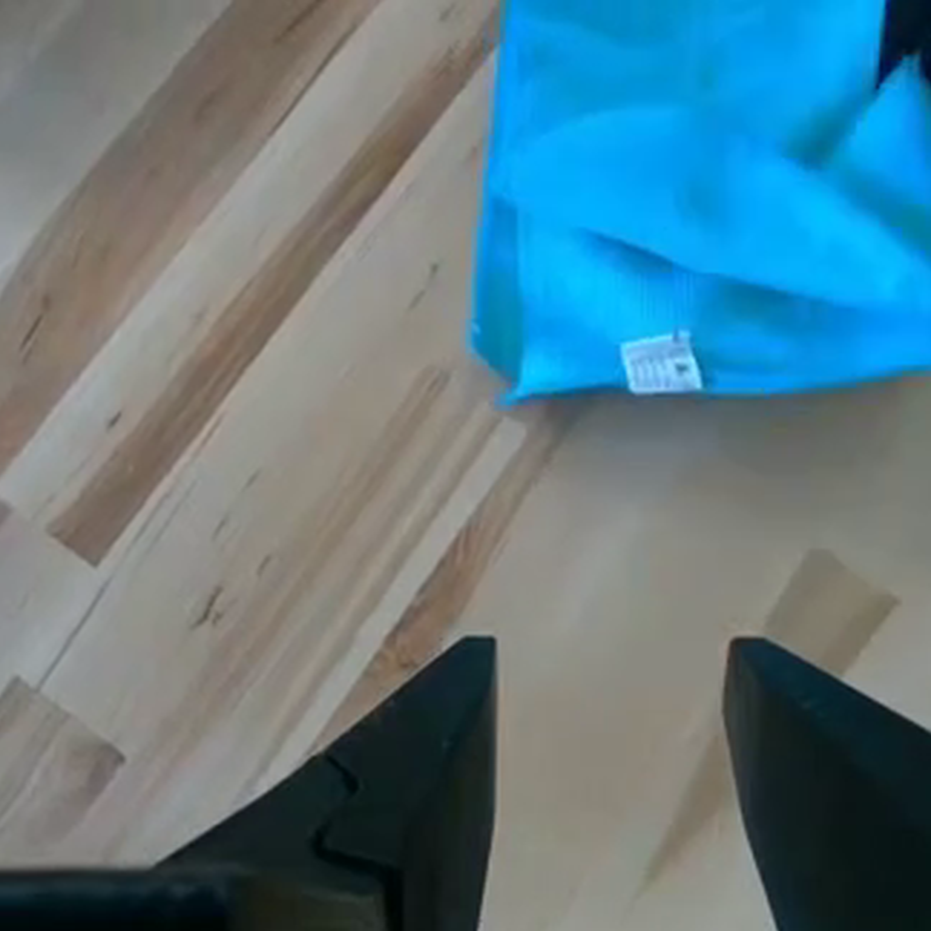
Need to align with the towel at 722,211: what's my horizontal and vertical correction?
A) left by 3.8 centimeters, then down by 4.9 centimeters
B) right by 3.8 centimeters, then down by 4.9 centimeters
C) left by 3.8 centimeters, then up by 4.9 centimeters
D) right by 3.8 centimeters, then up by 4.9 centimeters
D) right by 3.8 centimeters, then up by 4.9 centimeters

How far does the TCP still need to travel forward to reach the level of the towel at 722,211?
A) 8.6 centimeters
B) 4.4 centimeters
C) 16.8 centimeters
D) 32.6 centimeters
C) 16.8 centimeters

